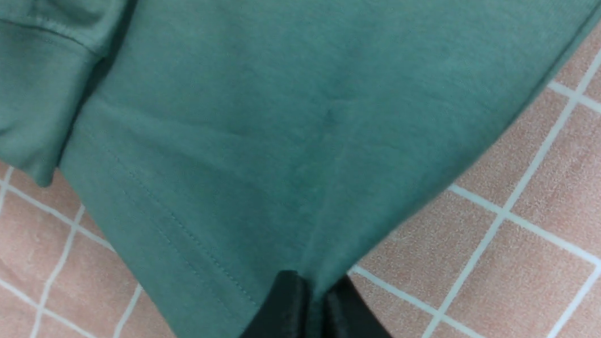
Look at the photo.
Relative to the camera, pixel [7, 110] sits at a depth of 0.22 metres.
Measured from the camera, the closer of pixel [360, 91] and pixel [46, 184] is pixel [360, 91].
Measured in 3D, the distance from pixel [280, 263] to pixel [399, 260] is 0.05 metres.
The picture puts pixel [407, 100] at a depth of 0.18 metres.
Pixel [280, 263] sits 0.19 metres from the camera.
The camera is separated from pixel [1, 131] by 0.22 metres.
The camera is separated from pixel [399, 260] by 0.20 metres.
